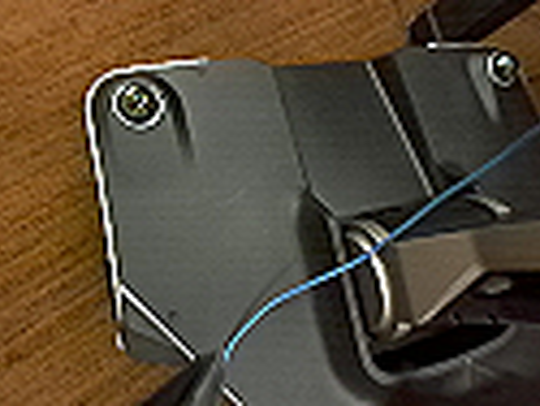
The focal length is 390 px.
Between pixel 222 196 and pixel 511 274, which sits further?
pixel 222 196

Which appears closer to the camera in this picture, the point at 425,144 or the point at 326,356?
the point at 326,356

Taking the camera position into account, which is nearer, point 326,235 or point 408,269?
point 408,269

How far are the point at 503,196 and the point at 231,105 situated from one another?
40.9 centimetres

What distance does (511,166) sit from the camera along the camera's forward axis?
1.891ft

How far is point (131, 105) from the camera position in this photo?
17.31 inches

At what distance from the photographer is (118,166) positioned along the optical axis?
1.398ft

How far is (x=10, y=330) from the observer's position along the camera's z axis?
1.649ft

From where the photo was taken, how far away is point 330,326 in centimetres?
39.7

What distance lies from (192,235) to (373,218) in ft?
0.64

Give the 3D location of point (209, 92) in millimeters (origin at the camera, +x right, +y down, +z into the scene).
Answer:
(-72, -132, 471)

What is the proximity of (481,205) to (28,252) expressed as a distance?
0.56 metres

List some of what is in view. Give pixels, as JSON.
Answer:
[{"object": "thin blue cable", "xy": [425, 209]}]

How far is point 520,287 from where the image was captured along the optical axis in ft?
0.98

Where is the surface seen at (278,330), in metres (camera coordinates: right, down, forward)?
(0.009, 0.127, 0.389)

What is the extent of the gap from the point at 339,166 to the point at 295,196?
95mm

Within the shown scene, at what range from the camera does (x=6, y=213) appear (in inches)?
21.03

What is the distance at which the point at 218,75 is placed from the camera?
48.1 cm
